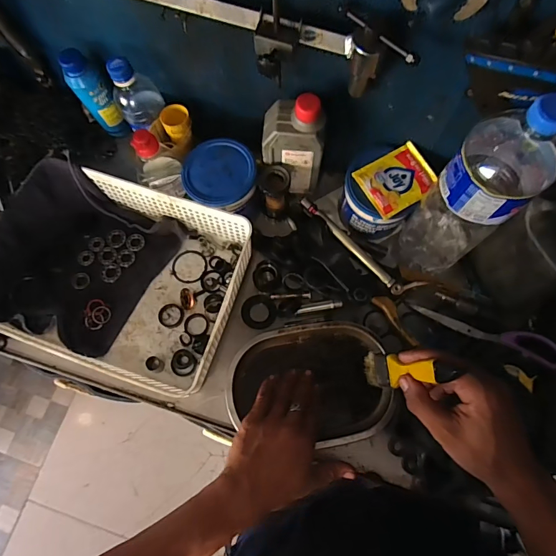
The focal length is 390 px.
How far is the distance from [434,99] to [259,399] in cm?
41.5

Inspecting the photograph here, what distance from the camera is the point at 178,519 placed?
0.377 metres

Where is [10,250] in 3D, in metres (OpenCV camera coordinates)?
(-0.370, -0.038, 0.544)

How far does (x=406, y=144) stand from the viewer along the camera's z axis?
1.768ft

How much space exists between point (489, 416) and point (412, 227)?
0.319 meters

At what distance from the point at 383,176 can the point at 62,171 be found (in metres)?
0.459

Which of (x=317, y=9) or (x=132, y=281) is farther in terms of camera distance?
(x=132, y=281)

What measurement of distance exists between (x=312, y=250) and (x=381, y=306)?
12.7 cm

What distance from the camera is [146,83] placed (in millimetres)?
564

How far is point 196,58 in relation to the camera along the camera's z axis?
522 mm

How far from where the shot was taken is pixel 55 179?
1.876ft

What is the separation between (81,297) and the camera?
22.42 inches

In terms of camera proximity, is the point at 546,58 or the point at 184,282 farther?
the point at 184,282

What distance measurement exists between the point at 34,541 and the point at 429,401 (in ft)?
4.762

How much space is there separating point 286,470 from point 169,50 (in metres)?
0.544

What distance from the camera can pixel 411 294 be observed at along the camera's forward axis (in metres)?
0.593

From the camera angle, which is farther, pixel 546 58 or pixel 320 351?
pixel 320 351

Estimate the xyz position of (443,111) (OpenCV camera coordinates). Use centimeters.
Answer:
(19.9, -20.0, 47.3)

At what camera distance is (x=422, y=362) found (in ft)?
1.294

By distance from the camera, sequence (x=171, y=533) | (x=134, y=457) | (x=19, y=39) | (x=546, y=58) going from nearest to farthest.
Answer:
1. (x=546, y=58)
2. (x=171, y=533)
3. (x=19, y=39)
4. (x=134, y=457)

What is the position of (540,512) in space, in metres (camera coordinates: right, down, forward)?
(0.223, 0.199, 0.334)

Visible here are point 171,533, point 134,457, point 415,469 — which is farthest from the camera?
point 134,457

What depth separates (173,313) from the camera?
565 mm
